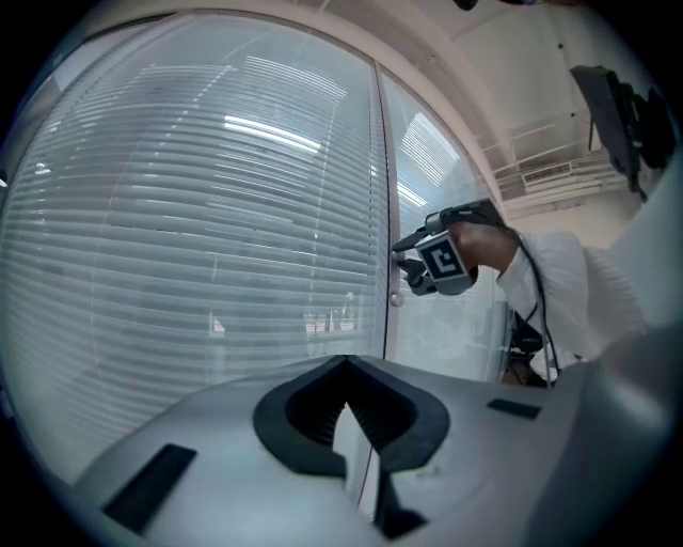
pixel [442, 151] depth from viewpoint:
0.655 meters.
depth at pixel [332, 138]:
0.311 meters.
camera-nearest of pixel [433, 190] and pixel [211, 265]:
Pixel [211, 265].
